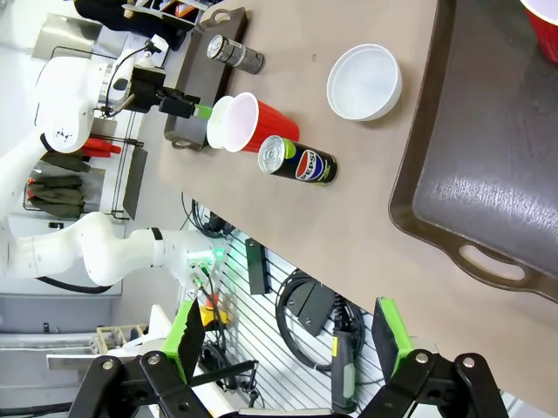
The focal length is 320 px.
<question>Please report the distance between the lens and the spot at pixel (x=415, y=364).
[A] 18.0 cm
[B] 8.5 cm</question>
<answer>B</answer>
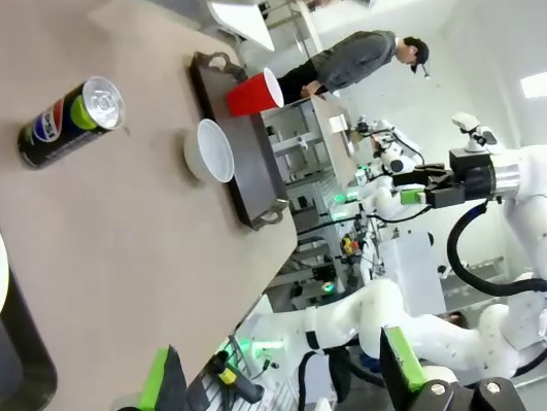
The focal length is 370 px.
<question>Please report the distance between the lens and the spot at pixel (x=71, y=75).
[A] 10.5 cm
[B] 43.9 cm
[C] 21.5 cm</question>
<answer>B</answer>
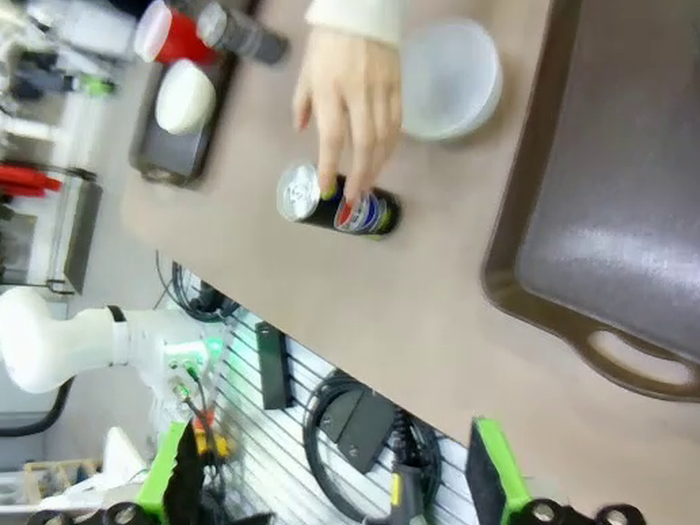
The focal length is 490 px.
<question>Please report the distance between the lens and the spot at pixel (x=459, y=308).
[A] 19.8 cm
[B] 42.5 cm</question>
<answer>B</answer>
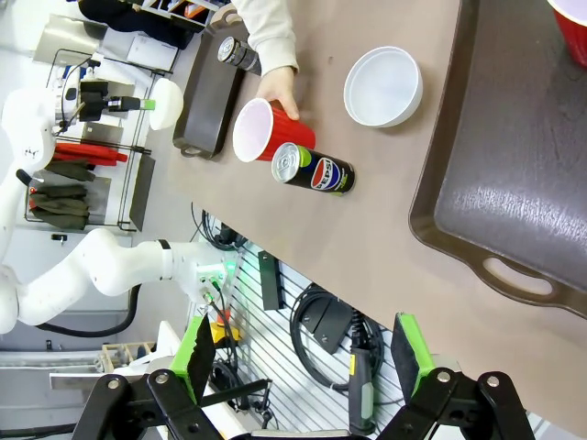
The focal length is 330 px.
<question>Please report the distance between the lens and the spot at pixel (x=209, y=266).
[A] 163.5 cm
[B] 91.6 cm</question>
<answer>B</answer>
